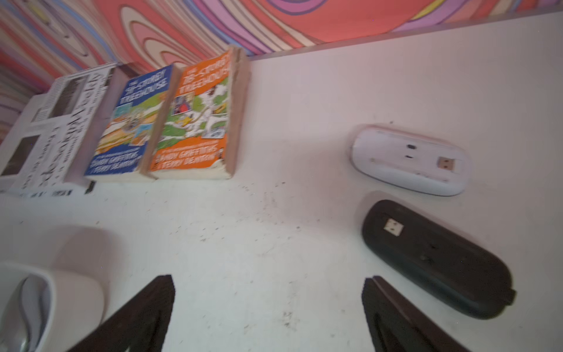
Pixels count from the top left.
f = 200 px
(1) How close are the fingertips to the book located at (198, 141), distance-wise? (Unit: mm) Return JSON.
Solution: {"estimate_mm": 236}
